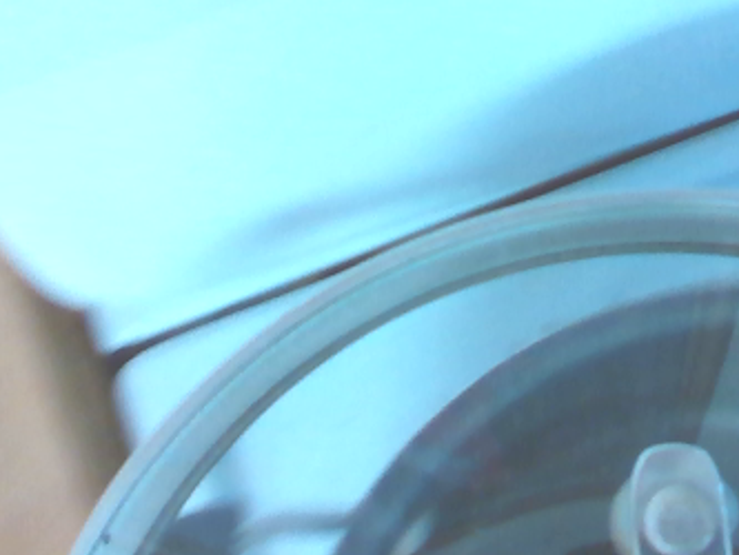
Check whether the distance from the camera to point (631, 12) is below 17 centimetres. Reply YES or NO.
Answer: NO
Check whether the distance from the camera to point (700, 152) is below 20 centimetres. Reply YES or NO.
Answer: NO
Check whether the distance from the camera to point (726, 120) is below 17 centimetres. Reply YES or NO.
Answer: NO
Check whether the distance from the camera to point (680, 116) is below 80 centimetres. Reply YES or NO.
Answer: YES
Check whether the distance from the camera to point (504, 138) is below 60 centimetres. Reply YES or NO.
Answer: YES
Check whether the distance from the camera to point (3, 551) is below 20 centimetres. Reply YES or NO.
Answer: NO
